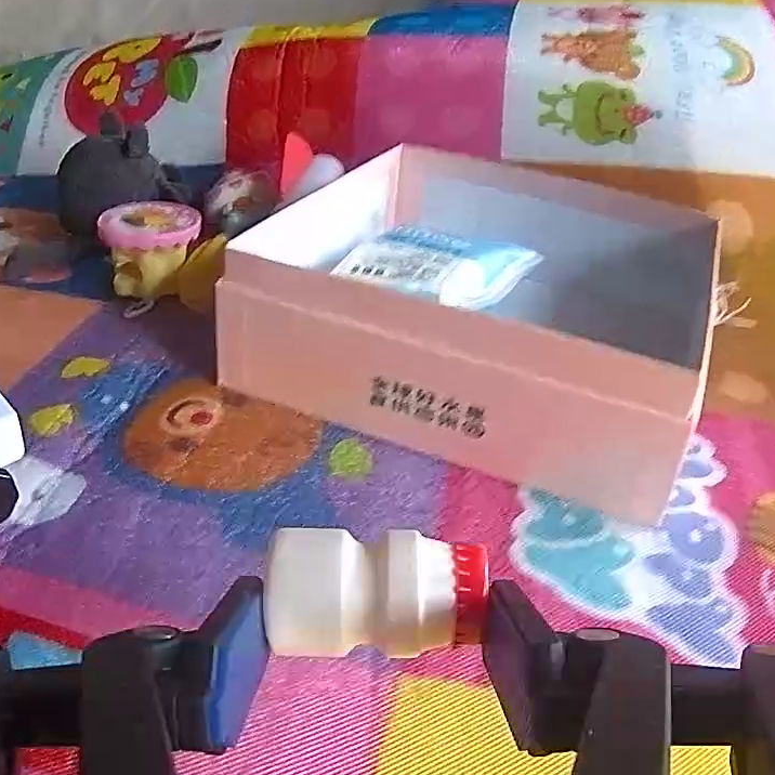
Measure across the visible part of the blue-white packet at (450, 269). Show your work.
Actual size ≈ 9.1 cm
Endpoints: (348, 252), (521, 281)
Size in pixels = √((521 - 348)² + (281 - 252)²) = 175 px
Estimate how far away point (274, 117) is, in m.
0.55
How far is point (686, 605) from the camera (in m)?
0.27
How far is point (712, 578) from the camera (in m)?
0.28
